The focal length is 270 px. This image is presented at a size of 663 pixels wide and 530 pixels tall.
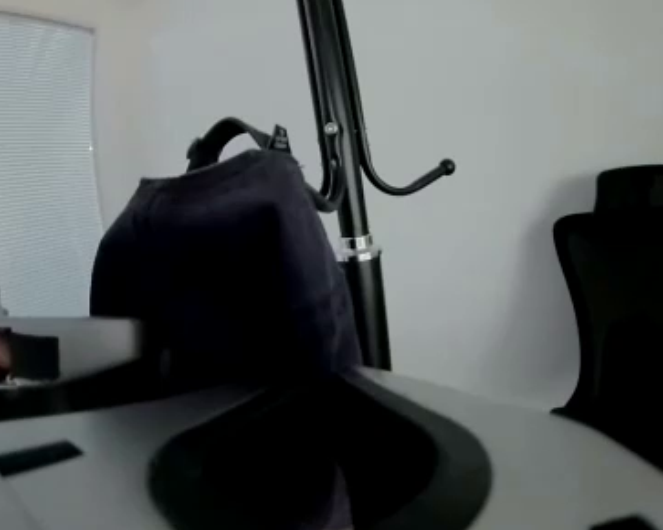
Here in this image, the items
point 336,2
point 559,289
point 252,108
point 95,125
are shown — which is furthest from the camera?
point 95,125

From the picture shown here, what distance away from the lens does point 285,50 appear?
2.802 feet

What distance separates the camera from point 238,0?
0.844m

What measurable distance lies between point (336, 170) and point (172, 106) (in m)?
1.267

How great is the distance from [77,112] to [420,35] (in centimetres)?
179.9

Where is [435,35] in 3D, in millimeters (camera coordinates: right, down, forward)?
(330, -689, 647)

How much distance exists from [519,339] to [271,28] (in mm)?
1467

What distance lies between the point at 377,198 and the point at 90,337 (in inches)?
34.11

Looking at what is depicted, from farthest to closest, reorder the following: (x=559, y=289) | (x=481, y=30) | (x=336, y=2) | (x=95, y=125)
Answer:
(x=95, y=125) > (x=559, y=289) > (x=481, y=30) > (x=336, y=2)

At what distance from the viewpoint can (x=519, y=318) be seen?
805 mm

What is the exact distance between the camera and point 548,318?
0.766 metres

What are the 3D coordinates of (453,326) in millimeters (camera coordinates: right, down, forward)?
(415, 214, 903)

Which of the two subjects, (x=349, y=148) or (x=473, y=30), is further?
(x=473, y=30)

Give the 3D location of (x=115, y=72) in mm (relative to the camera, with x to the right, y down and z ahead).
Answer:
(-1272, -1098, 1115)

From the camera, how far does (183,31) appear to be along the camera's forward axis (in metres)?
0.950

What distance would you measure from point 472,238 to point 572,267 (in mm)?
297

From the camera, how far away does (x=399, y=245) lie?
0.901 meters

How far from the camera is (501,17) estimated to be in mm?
557

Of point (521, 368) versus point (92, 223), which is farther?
point (92, 223)

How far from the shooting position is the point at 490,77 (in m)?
0.634

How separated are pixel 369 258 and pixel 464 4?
0.913 m

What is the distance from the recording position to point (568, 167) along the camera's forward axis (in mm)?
625

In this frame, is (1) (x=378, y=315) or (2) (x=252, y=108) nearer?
(1) (x=378, y=315)
